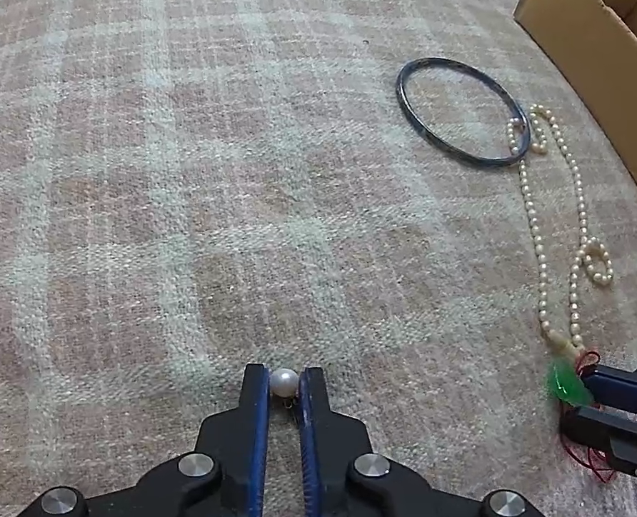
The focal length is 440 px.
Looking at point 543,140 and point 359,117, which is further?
point 543,140

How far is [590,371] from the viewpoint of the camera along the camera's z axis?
14.5 cm

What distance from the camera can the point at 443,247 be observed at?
0.514 ft

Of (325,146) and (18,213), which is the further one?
(325,146)

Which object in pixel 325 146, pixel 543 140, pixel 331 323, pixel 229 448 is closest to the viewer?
pixel 229 448

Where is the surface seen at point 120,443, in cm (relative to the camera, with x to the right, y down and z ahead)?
(-5.4, 5.1, 10.5)

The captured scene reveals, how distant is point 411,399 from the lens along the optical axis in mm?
130

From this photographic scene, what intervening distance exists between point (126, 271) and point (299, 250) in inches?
2.19

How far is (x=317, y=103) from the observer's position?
0.173m

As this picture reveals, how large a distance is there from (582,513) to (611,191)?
0.163 m

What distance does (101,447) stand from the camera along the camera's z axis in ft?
0.338

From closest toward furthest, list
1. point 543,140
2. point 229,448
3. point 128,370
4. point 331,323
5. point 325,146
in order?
point 229,448 < point 128,370 < point 331,323 < point 325,146 < point 543,140

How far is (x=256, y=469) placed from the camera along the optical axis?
7.9 cm

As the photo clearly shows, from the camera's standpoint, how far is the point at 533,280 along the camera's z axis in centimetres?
16.1

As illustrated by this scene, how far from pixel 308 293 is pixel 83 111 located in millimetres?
112

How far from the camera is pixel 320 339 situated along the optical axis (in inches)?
5.20

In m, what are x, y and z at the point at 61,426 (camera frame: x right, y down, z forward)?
(-0.071, 0.047, 0.102)

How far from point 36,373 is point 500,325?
0.506ft

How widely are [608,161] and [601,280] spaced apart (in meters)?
0.089

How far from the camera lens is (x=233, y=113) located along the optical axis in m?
0.163

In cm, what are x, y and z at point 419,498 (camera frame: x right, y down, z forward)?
(1.9, 4.3, 7.0)

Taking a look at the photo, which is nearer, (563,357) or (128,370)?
(128,370)

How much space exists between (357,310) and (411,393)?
0.032m
